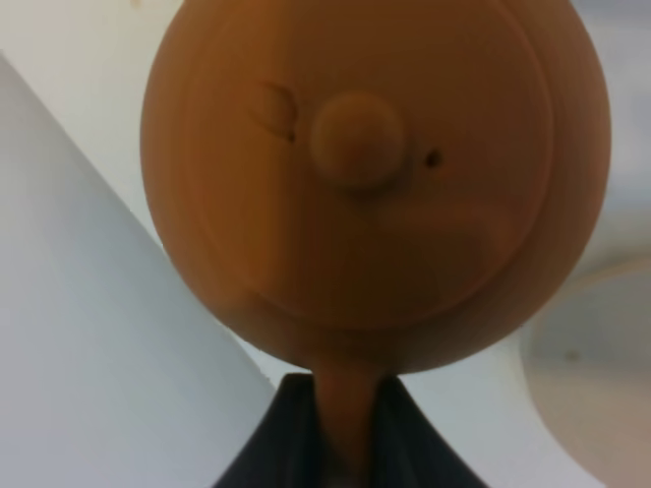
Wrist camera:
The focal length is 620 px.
Prompt: I want to know how far the spot at [526, 386] is from the camera. Reply in plain English.
Response: 23.4 cm.

Prompt: I want to know how far the brown teapot located at [376, 183] is from the camera. Reply in plain English.
Response: 9.2 cm.

Prompt: I want to know how far the spot at [34, 471] is from the camera. Reply in plain English.
Response: 32.6 cm.

Prompt: I want to know how far the spot at [375, 150] is from the camera. Reply in plain English.
Response: 9.0 cm.

